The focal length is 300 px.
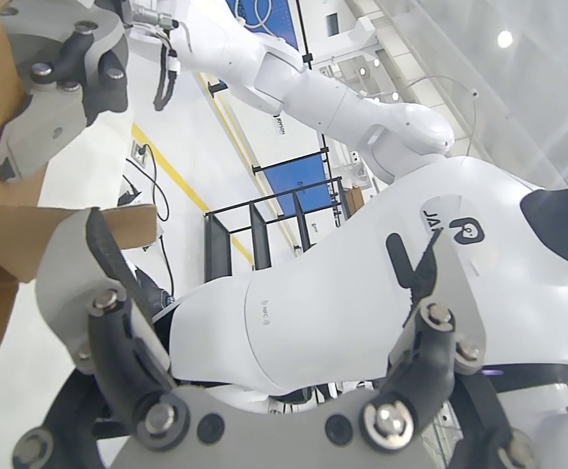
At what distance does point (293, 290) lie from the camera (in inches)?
18.59

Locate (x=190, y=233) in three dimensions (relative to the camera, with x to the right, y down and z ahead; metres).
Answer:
(-0.633, -0.004, 2.024)

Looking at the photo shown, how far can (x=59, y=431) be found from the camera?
0.068m

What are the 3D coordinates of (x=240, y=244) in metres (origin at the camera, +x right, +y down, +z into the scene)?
(-0.430, 0.098, 2.988)

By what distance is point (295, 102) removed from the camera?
423mm

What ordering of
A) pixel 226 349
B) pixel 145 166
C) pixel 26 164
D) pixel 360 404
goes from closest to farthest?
pixel 360 404 < pixel 26 164 < pixel 226 349 < pixel 145 166

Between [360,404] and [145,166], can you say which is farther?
[145,166]

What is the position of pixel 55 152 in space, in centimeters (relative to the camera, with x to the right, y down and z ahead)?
(-10.4, -3.7, 12.9)

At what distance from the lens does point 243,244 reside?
10.042 feet

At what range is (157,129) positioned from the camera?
1.910 meters

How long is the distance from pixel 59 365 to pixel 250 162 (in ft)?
13.422

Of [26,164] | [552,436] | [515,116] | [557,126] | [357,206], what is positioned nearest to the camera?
[26,164]

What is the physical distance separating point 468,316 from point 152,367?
3.51 inches

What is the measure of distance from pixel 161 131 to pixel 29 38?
6.726 ft

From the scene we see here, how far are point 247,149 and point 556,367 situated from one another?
160.17 inches

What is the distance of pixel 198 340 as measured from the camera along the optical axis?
1.738ft

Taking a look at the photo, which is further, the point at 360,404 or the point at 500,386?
the point at 500,386

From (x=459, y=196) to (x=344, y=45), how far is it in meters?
5.641

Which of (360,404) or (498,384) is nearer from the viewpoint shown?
(360,404)

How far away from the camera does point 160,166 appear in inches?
72.11

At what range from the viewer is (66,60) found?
0.411 ft

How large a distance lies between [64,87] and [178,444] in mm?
150

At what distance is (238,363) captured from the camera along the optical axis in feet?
1.592
